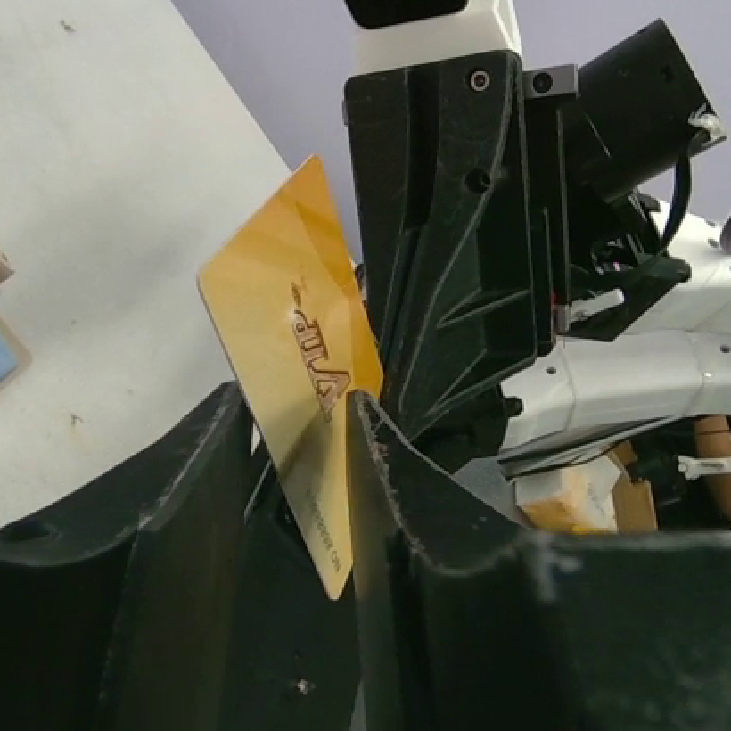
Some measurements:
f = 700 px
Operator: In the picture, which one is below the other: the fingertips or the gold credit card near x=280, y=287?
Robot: The fingertips.
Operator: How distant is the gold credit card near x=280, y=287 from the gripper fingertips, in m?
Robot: 0.03 meters.
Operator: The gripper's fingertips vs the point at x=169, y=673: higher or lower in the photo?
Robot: Higher.
